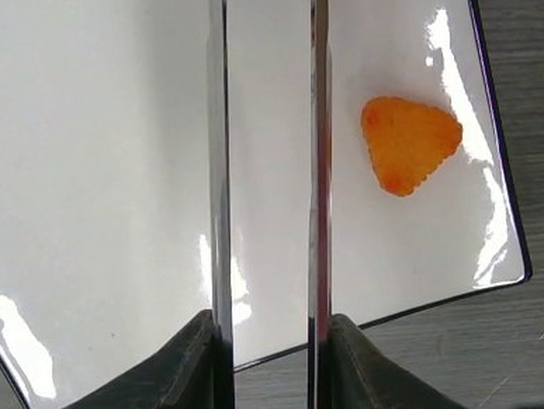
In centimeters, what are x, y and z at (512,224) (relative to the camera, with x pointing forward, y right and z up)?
(20.9, 9.2, -0.8)

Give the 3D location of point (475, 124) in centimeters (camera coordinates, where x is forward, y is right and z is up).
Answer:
(20.2, 7.4, 2.9)

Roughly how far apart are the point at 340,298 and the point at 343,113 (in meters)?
0.073

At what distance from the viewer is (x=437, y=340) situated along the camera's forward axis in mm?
250

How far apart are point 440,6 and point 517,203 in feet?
0.295

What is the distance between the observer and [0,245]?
208 mm

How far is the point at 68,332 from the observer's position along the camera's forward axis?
21.8 centimetres

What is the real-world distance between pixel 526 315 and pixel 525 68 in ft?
0.363

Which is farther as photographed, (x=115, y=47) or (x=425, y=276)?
(x=425, y=276)

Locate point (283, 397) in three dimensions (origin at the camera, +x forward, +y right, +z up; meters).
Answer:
(0.254, 0.005, -0.091)

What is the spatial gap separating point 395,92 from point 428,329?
112 millimetres

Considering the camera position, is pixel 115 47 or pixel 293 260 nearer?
pixel 115 47

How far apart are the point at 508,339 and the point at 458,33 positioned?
0.143 meters

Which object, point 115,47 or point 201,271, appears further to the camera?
point 201,271

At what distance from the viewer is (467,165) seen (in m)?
0.205

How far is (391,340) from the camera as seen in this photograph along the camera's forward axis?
0.248 m

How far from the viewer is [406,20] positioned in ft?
0.635

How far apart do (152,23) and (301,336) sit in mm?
131

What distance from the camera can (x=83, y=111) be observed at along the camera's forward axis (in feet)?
0.653

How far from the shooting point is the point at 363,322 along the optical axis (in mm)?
224

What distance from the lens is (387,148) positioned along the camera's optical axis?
195 millimetres
